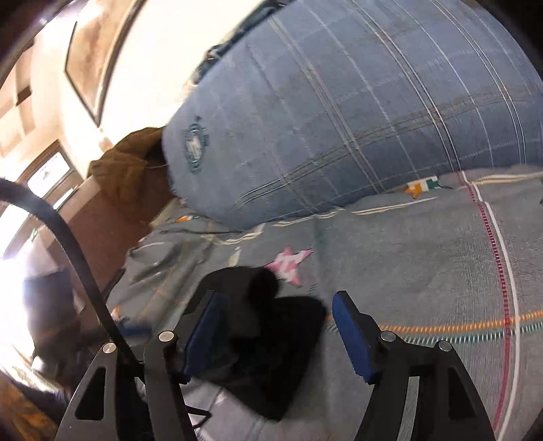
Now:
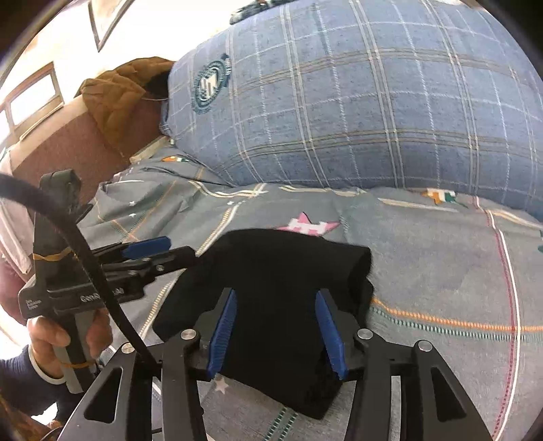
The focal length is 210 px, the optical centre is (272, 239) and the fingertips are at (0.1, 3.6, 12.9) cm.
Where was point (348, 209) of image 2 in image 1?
[323, 232]
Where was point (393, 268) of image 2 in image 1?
[360, 282]
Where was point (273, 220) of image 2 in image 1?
[265, 258]
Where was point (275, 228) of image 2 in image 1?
[264, 265]
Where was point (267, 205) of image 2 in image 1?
[262, 244]
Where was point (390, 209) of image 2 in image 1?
[360, 221]
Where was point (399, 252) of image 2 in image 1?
[364, 265]
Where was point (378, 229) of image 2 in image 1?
[347, 246]
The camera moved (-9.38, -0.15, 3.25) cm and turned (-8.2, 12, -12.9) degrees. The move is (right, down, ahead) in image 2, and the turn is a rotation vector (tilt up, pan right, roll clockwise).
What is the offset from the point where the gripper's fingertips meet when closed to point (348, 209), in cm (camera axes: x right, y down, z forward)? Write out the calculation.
Same point in image 1: (323, 232)
Lens distortion: small
Corrected for the turn = (323, 232) rotated by (8.2, -12, 12.9) degrees = (282, 209)
Shift in x = 282 - 348 = -66 px
Pixels from centre = 282 - 272 = 10 px
Depth = (focal length * move right - pixels from centre * move ahead) / shift = (210 * (-9.38) - 10 * 3.25) / (-66) = (-1969.8 - 32.5) / (-66) = -2002.3 / (-66) = 30.3 cm
Right of the camera ≈ 11.5 cm
Down from the camera ≈ -4.7 cm
From the fingertips = (right, down, depth) - fingertips = (11.5, -4.7, 30.3) - (0.1, 3.6, 12.9) = (11.4, -8.3, 17.4) cm
Between the fingers? no
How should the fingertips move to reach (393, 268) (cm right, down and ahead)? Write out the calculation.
Same point in image 1: (360, 282)
Lens distortion: too large to triangulate
Estimated depth ≈ 19.6 cm
Right of the camera ≈ 12.9 cm
Down from the camera ≈ 3.1 cm
From the fingertips = (right, down, depth) - fingertips = (12.9, 3.1, 19.6) - (0.1, 3.6, 12.9) = (12.8, -0.5, 6.7) cm
Between the fingers? no
